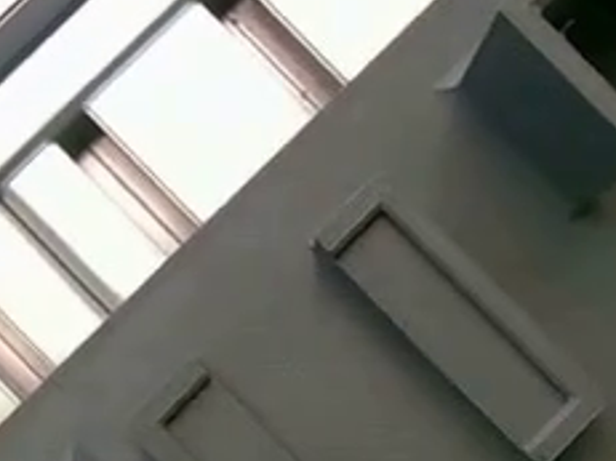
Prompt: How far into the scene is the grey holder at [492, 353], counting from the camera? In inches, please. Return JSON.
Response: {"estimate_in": 7.4}

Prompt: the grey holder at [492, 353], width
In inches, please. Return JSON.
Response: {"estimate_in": 0.7}

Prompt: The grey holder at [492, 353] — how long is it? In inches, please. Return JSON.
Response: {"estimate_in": 2.2}

